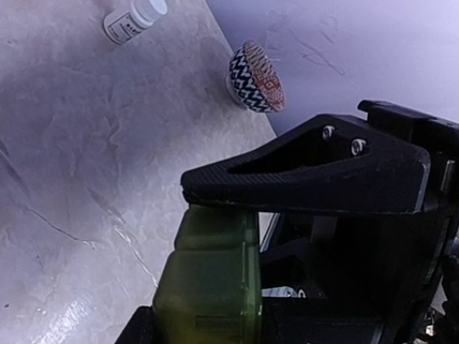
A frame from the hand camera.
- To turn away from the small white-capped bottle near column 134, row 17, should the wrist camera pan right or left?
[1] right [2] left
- [1]
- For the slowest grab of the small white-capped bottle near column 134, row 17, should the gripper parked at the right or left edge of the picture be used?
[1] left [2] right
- [2]
